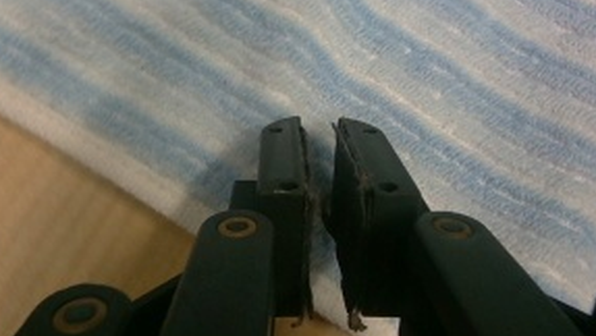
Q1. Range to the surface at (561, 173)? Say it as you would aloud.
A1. Thirteen centimetres

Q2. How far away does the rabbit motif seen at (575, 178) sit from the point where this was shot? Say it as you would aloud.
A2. Not in view

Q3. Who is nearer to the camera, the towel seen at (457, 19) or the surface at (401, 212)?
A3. The surface at (401, 212)

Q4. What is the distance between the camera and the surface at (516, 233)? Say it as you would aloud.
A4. Thirteen centimetres

